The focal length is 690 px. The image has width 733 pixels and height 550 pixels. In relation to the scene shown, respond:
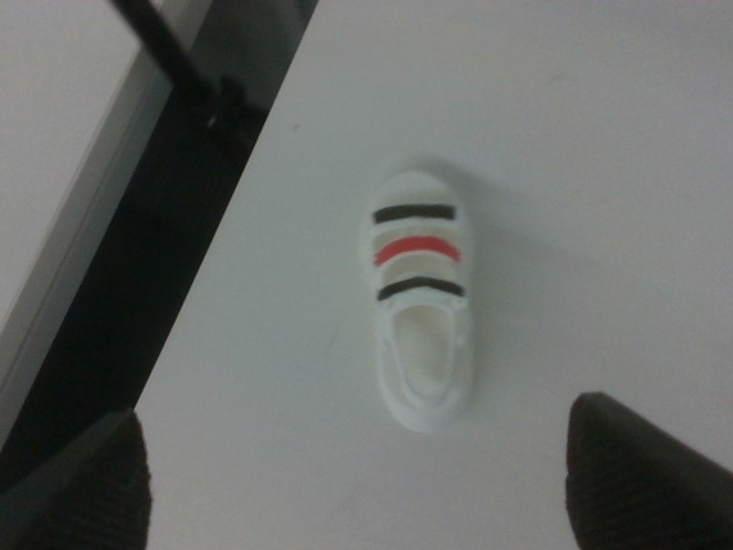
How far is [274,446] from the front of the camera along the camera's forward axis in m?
0.35

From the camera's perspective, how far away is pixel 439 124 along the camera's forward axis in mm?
378

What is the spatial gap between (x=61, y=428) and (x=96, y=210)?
12.8 cm

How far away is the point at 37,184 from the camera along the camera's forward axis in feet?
1.29

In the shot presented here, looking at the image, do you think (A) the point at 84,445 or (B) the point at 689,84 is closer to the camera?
(A) the point at 84,445

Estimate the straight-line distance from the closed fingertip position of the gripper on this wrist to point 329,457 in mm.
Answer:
233

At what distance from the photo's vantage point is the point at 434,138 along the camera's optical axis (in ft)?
1.24

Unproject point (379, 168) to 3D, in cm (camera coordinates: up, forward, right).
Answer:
(5.8, 37.6, 0.7)

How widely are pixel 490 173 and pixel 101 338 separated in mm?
238

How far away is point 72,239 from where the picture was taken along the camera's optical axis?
39.5 cm

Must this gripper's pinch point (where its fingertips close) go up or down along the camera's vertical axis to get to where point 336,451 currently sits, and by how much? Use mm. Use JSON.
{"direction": "down", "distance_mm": 59}

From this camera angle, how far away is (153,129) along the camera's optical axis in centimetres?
43.1

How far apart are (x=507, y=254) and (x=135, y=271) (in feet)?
0.70

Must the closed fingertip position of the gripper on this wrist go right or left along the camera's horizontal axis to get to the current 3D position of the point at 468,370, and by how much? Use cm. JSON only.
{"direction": "right", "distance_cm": 4.7}

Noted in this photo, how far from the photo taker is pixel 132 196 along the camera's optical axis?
41.7 cm

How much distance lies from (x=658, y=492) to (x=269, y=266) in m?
0.29

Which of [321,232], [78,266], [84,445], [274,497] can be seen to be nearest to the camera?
[84,445]

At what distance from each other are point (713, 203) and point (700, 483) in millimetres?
305

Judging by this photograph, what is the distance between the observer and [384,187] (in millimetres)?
339

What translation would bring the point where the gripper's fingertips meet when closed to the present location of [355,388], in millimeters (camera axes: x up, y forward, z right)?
(-29, 231, -7)

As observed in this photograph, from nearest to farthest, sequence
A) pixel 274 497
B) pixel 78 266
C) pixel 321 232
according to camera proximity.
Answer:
pixel 274 497, pixel 321 232, pixel 78 266

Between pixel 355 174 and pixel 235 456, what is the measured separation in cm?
16.0

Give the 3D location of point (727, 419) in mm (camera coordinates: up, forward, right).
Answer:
(-68, 330, 169)

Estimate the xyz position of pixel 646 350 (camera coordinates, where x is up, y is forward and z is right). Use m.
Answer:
(-0.037, 0.341, 0.136)

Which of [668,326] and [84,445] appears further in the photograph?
[668,326]

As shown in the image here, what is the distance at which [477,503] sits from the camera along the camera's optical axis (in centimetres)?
33.2
